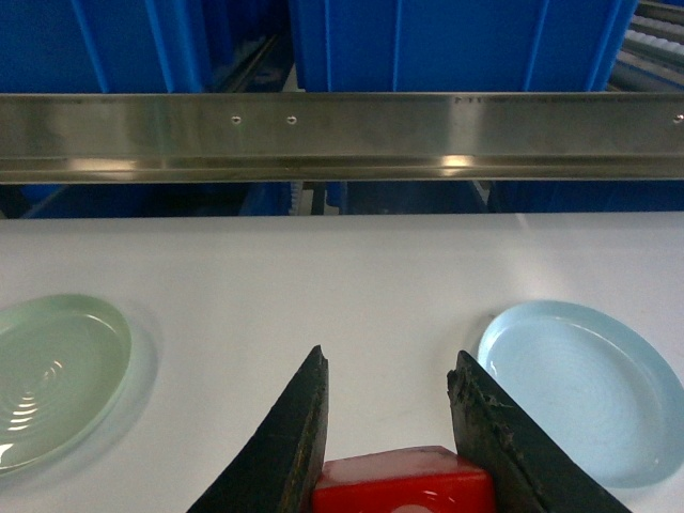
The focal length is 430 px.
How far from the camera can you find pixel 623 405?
0.383 m

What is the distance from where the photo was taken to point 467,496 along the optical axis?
0.237 feet

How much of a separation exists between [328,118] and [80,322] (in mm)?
329

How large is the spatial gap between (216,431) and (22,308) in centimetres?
25.4

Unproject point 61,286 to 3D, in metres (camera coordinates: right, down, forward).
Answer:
(-0.337, 0.026, 0.493)

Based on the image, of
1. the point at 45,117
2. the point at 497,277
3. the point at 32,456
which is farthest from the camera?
the point at 497,277

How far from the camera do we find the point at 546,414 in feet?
1.250

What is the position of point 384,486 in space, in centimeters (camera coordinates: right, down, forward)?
(0.6, 3.7, 7.0)

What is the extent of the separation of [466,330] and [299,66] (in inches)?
12.94

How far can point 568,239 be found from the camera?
560 millimetres

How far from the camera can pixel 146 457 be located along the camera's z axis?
35.0 centimetres

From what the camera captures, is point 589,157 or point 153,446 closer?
point 153,446

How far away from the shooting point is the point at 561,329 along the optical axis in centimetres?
44.7

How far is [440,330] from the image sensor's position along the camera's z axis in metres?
0.452

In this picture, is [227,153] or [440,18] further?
[227,153]

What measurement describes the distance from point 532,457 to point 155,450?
36.9 cm

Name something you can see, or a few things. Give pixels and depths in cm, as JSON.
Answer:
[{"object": "glossy red plastic block", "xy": [404, 483], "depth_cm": 7.1}, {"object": "long shiny metal rail", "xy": [342, 137], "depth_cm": 42.8}]

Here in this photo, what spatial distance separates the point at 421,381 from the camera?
410 millimetres
